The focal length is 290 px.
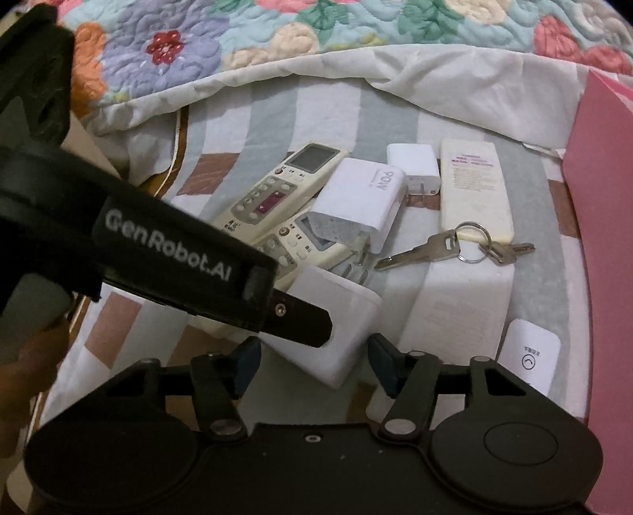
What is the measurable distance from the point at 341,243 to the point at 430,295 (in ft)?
0.232

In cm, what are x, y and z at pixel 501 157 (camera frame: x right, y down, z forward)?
(18.1, -11.3, 22.3)

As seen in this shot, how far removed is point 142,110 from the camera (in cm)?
28.8

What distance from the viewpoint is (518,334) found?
0.472 ft

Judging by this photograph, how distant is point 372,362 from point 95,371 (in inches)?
10.23

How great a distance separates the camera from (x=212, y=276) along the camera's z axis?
6.7cm

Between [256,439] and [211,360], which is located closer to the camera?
[256,439]

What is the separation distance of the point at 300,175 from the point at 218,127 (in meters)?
0.177

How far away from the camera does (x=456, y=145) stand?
0.226 m

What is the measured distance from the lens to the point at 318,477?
0.145ft

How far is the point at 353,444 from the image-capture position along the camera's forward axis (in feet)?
0.174

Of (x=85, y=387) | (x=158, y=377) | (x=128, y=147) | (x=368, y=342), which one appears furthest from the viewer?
(x=128, y=147)

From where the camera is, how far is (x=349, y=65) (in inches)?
9.55

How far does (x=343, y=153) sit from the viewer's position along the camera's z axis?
25.8 cm

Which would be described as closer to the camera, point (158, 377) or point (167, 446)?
point (167, 446)

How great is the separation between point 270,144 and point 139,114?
0.609 ft

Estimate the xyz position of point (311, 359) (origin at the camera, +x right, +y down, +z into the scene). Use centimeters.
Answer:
(0.0, 4.3, 14.6)

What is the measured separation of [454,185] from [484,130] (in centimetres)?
10.7

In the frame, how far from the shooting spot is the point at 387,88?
24.6 centimetres

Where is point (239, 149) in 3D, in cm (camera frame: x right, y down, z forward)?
(-8.9, -15.5, 33.1)

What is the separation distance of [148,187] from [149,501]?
445mm

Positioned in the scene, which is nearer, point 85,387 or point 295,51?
point 85,387

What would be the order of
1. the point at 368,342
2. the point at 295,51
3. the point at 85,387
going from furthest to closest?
the point at 295,51, the point at 85,387, the point at 368,342
